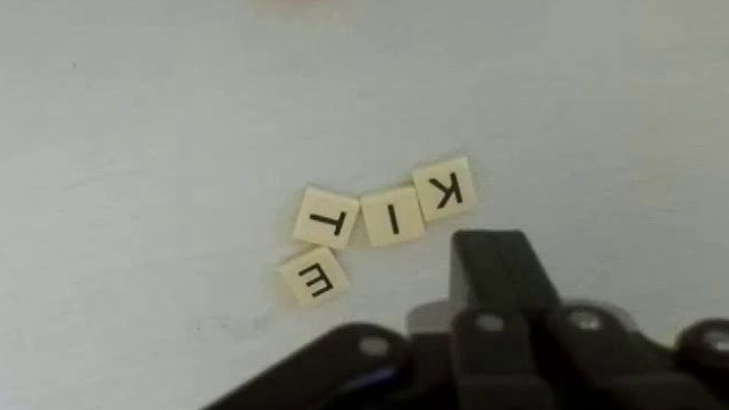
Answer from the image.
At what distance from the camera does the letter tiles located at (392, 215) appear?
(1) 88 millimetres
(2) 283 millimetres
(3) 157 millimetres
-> 2
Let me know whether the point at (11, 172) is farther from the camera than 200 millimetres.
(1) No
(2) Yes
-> 2
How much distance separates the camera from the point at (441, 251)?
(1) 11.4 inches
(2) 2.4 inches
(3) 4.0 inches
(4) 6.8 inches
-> 1
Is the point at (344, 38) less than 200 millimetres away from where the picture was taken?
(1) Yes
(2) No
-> 2
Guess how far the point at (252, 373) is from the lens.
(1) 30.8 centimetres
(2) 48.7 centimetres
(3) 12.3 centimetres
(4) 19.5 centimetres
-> 1
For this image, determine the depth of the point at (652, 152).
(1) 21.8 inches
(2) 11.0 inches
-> 2
